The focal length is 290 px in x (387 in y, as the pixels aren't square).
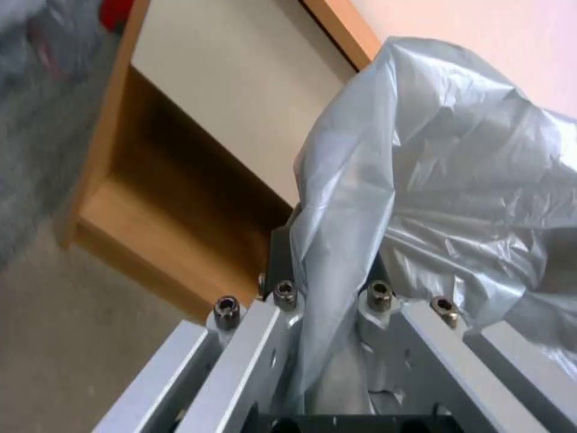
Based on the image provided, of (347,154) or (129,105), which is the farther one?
(129,105)

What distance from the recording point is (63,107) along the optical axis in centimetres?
55.5

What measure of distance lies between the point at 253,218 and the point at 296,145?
359mm

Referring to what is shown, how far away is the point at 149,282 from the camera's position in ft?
1.61

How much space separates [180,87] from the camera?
12.21 inches

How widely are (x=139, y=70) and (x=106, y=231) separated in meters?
0.22

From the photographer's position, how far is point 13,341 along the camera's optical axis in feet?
1.19

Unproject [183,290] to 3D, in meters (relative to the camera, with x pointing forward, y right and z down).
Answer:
(0.488, -0.177, 0.093)

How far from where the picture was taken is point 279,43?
0.924ft

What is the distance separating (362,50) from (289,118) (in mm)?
90

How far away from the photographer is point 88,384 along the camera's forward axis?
39.0cm

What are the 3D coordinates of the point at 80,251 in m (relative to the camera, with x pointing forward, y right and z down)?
(0.457, -0.328, 0.042)

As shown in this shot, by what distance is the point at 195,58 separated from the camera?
0.961 feet

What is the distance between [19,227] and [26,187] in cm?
5.8

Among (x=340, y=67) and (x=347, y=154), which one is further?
(x=340, y=67)

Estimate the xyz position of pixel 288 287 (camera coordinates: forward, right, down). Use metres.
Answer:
(0.102, 0.000, 0.019)

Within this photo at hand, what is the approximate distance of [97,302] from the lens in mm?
443

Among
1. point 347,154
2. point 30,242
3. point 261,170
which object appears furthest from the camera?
point 30,242

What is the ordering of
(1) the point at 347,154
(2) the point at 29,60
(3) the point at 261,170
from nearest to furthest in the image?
(1) the point at 347,154 → (3) the point at 261,170 → (2) the point at 29,60

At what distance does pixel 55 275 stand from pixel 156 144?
24.4cm

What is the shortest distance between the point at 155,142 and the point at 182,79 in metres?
0.31

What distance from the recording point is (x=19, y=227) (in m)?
0.42

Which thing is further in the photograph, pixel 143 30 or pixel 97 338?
pixel 97 338
